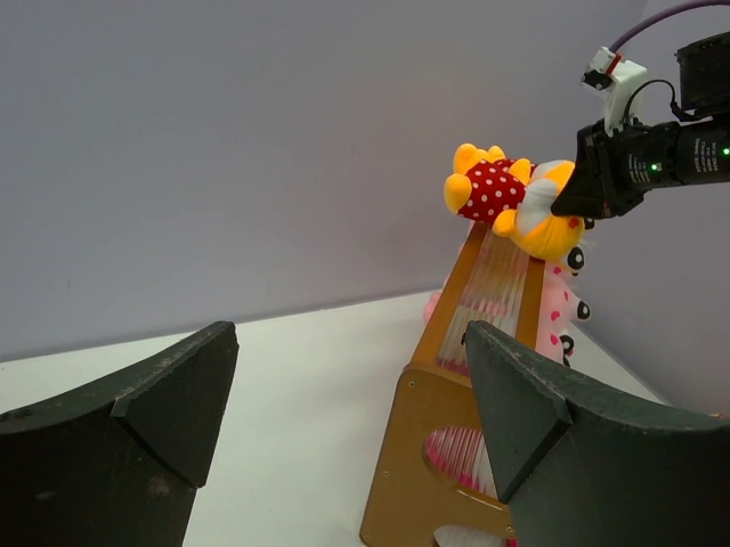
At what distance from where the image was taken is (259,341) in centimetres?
78.3

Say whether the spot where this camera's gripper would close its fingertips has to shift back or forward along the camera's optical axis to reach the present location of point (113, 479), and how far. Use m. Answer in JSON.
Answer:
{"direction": "back", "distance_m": 0.071}

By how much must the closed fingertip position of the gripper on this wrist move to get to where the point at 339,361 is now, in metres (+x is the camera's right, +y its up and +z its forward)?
(-0.044, -0.125, 0.622)

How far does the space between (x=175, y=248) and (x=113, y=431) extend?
0.666 metres

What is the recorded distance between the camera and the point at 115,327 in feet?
2.381

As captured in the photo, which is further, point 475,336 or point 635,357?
point 635,357

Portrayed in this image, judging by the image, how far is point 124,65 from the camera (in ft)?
1.721

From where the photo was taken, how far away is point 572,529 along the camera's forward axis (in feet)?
0.259

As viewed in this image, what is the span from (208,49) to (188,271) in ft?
1.102

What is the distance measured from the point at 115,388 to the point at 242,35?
585 mm

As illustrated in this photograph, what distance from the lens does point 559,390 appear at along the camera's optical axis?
0.281ft

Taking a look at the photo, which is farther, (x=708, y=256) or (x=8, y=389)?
(x=708, y=256)

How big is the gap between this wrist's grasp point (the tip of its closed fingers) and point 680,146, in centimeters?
38.9

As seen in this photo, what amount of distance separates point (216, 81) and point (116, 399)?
23.18 inches

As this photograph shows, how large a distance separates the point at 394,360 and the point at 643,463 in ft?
2.448

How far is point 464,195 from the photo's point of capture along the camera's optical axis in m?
0.557

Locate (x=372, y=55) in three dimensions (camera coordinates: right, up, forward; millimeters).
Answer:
(6, 326, 644)

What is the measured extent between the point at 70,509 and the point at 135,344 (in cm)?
75.1

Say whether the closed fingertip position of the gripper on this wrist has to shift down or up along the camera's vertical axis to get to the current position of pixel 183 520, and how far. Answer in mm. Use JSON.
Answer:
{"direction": "down", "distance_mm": 43}

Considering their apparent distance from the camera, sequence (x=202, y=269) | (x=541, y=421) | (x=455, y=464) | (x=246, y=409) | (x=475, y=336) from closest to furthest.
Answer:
1. (x=541, y=421)
2. (x=475, y=336)
3. (x=455, y=464)
4. (x=246, y=409)
5. (x=202, y=269)

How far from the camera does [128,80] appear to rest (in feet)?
1.754

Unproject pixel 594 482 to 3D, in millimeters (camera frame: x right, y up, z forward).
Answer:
(35, -31, 68)

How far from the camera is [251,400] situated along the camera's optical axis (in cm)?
68.0

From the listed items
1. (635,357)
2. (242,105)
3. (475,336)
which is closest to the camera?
(475,336)

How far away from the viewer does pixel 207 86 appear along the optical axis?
57.5cm

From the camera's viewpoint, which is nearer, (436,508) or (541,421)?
(541,421)

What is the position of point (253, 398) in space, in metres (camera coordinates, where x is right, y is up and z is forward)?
(-0.176, -0.181, 0.683)
